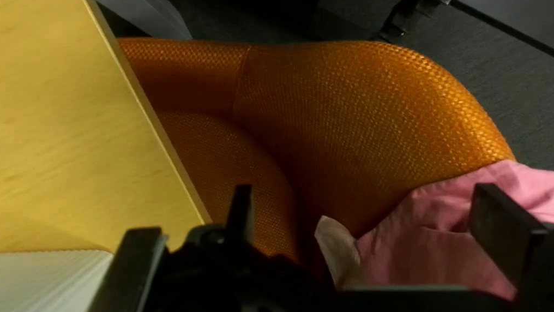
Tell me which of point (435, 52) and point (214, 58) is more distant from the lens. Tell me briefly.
Of point (435, 52) and point (214, 58), the more distant from the viewpoint is point (435, 52).
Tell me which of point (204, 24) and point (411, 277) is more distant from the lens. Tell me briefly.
Of point (204, 24) and point (411, 277), the more distant from the viewpoint is point (204, 24).
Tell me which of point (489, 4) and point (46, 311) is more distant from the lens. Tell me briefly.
Of point (489, 4) and point (46, 311), the more distant from the viewpoint is point (489, 4).
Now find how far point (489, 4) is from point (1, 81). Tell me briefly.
Taking depth into account, point (1, 81) and point (489, 4) are 0.438 m apart.
